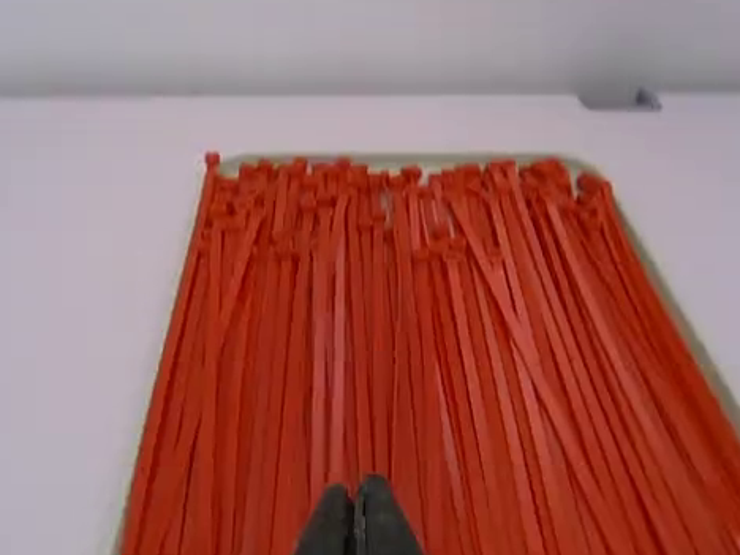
Please identify which of the point at (506, 128) and the point at (8, 470) is nearest the camera.

point at (8, 470)

Which lies at a shorter distance from the camera: the point at (625, 147) or the point at (490, 185)?

point at (490, 185)

the depth at the point at (340, 155) in inches? Just the number.

17.5

The point at (421, 193) is how far from the camera in inches? Just the number.

15.8

